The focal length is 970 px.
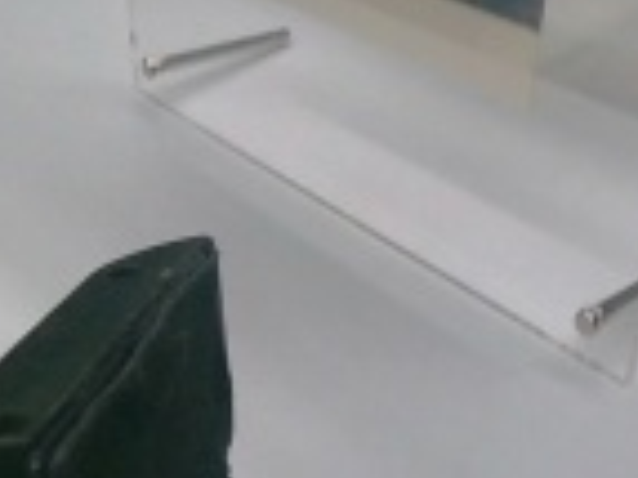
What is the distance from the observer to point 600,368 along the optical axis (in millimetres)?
261

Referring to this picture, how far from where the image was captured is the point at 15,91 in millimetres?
414

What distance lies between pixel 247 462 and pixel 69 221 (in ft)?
0.411

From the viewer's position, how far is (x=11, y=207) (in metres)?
0.352

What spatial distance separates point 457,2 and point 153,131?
0.488 ft

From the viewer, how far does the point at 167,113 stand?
1.283 feet

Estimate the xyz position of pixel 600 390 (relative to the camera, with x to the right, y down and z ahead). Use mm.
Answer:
(77, 41, 256)

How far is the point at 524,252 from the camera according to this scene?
290mm

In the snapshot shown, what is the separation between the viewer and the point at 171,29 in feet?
1.258

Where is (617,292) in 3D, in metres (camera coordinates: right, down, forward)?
(0.083, 0.015, 0.261)

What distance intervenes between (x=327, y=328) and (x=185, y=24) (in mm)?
148

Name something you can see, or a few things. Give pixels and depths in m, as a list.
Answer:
- pin [631,297]: 0.261 m

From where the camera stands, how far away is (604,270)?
266 mm

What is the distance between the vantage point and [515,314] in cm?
28.3
